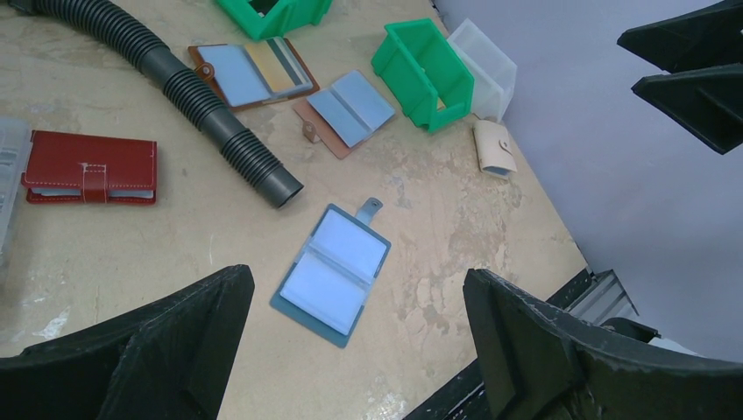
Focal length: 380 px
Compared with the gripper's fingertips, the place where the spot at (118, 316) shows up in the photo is lower.
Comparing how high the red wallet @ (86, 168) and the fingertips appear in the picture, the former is higher.
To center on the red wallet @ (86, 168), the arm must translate left.
